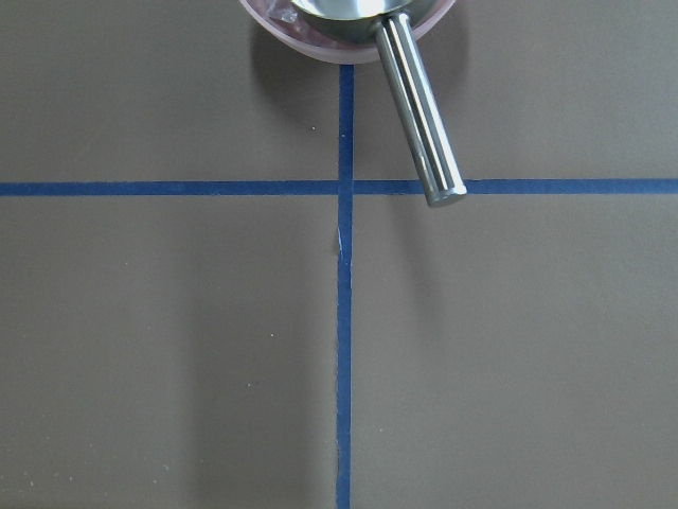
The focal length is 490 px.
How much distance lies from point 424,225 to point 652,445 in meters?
0.22

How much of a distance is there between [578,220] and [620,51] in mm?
119

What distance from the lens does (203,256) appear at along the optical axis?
35.7 cm

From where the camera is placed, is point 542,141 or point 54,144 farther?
point 54,144

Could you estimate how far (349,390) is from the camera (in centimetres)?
35.2

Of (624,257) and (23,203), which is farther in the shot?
(23,203)

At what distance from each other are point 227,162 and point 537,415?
0.934 ft

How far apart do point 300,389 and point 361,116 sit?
0.661 ft

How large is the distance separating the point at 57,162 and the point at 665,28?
443 mm

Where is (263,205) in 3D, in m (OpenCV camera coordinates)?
(-0.055, -0.034, 0.354)

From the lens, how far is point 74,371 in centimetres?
36.5

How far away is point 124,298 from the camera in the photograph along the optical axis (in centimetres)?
36.1

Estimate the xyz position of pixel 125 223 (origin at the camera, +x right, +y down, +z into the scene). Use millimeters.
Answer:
(-157, -22, 360)

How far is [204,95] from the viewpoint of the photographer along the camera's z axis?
355mm

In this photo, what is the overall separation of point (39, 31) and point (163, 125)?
11.9 centimetres

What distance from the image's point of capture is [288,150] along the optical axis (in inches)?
13.85

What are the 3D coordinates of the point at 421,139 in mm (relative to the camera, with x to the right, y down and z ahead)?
(40, -55, 236)

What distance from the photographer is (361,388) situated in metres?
0.35

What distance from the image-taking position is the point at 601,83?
33.7 cm

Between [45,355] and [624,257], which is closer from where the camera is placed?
[624,257]

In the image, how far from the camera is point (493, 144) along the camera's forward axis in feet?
1.12
